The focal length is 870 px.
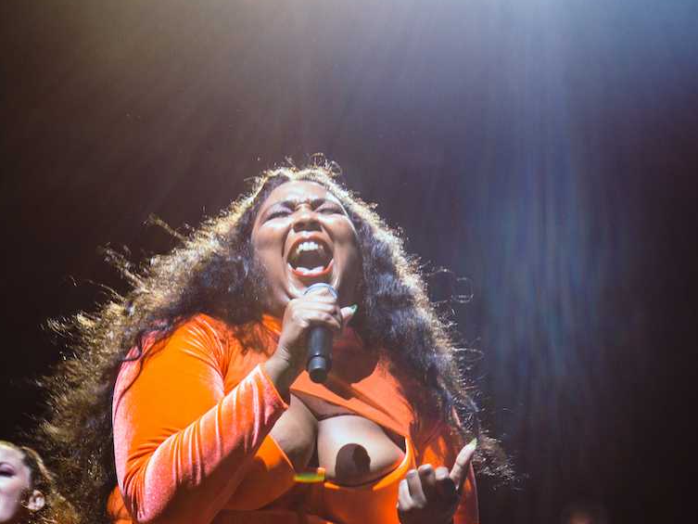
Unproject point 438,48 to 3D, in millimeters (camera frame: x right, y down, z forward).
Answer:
(323, -766, 3156)

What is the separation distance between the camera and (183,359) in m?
1.63

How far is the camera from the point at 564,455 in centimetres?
381

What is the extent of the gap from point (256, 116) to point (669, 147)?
166cm

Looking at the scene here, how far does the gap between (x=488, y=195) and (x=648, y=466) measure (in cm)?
156

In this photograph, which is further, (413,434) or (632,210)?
(632,210)

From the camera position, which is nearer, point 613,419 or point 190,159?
point 190,159

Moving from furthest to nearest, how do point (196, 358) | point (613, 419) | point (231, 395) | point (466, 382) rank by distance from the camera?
point (613, 419)
point (466, 382)
point (196, 358)
point (231, 395)

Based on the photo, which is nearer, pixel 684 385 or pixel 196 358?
pixel 196 358

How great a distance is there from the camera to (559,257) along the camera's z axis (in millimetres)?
3466

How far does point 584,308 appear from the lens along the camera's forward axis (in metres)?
3.55

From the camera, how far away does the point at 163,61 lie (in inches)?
117

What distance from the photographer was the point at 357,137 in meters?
3.09

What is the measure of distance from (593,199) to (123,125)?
71.2 inches

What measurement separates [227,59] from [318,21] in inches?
13.3

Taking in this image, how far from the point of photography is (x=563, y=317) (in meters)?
3.54

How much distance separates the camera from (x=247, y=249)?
202cm

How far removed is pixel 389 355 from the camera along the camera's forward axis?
202cm

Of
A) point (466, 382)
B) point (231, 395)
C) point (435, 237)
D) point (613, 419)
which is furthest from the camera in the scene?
point (613, 419)

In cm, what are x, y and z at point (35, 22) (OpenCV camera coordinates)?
(-103, -78, 286)

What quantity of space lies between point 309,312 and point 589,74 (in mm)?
2223

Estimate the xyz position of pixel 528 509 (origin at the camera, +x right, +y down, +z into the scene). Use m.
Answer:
(0.83, 1.14, 4.03)

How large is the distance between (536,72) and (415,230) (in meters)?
0.74
